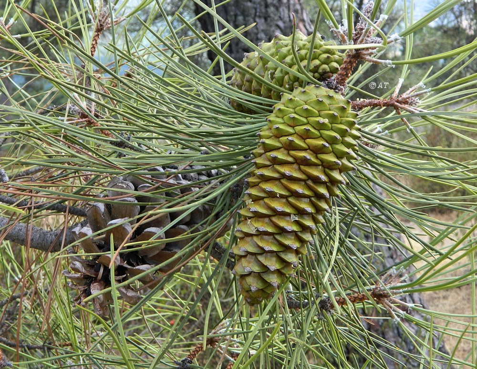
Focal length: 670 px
**Question:** Work out whether the large green pine cone at pixel (x=292, y=186) or the woody twig at pixel (x=357, y=298) is the more distant one.
(A) the large green pine cone
(B) the woody twig
**Answer:** (B)

**Question:** Length of the large green pine cone at pixel (x=292, y=186)?
(A) 7.2 cm
(B) 14.5 cm
**Answer:** (B)

**Question:** is the large green pine cone at pixel (x=292, y=186) thinner than 4 cm across
(A) Yes
(B) No
**Answer:** (B)

**Question:** Give me the width of the old dried pine cone at pixel (x=121, y=233), please.
(A) 14.6 cm
(B) 7.3 cm
**Answer:** (B)

